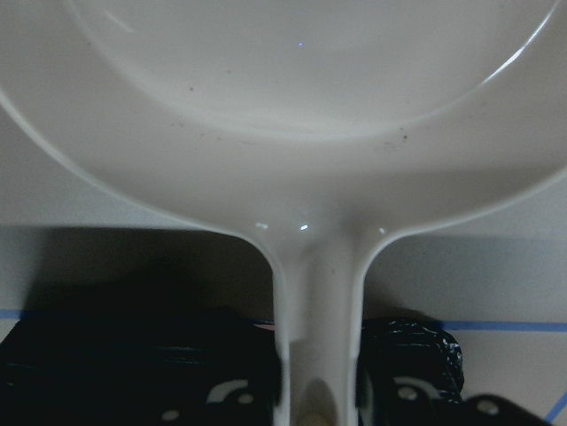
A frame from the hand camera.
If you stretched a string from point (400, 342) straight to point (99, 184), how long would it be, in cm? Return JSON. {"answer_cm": 22.0}
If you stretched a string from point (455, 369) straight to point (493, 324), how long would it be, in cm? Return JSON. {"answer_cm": 4.2}
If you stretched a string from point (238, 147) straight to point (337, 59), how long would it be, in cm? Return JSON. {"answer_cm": 5.4}
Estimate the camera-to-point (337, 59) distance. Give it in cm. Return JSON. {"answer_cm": 16.7}
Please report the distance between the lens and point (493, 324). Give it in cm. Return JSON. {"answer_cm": 28.8}
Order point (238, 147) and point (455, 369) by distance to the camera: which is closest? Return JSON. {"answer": "point (238, 147)"}
